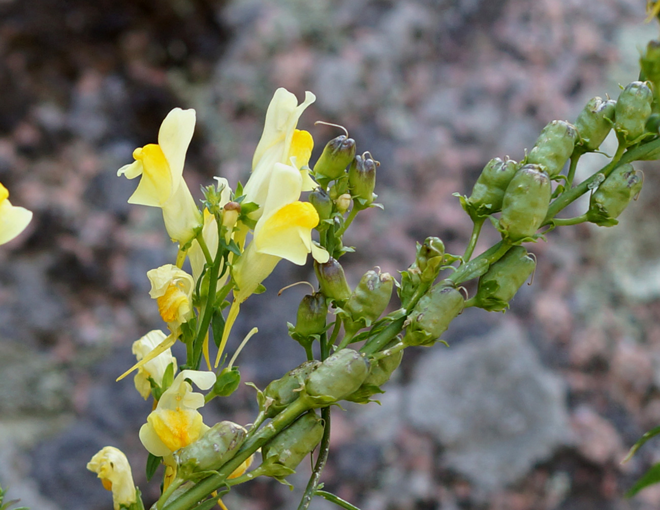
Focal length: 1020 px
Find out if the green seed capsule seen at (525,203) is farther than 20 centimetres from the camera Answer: no
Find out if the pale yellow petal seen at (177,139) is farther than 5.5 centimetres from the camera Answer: yes
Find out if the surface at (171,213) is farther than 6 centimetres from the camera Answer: yes
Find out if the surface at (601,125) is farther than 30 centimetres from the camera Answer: no
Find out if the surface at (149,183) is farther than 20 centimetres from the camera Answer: no
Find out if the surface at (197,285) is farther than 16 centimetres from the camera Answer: no
